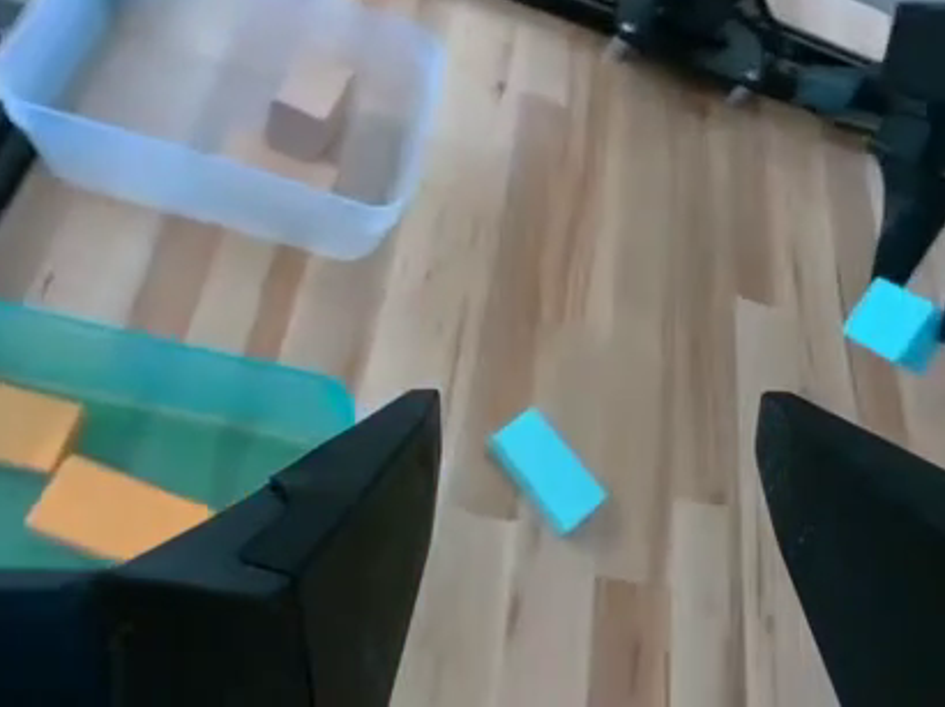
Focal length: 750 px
[request] Measure the teal block located at (895,316) to the orange block located at (102,512), straight line. Round it.
[reply] Best guess: 13 inches.
[request] Which would the camera see as farther away: the teal block located at (895,316) or the orange block located at (102,512)?
[reply] It's the teal block.
[request] Could a parallel gripper set to 2 inches close around the teal block located at (895,316)? (Y/N)
[reply] Y
[request] What's the depth to the tan block located at (312,104)? Round it.
[reply] It's about 16 inches away.
